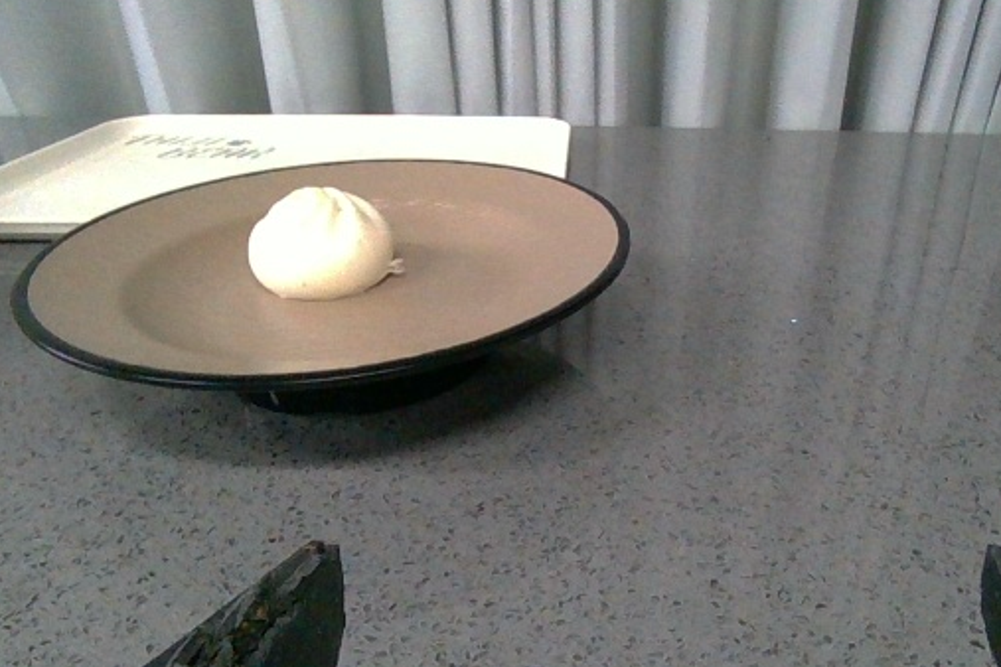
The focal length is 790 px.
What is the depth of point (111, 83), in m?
0.739
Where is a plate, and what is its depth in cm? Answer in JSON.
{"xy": [149, 293], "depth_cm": 30.8}
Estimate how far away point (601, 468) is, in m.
0.261
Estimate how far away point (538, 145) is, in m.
0.608
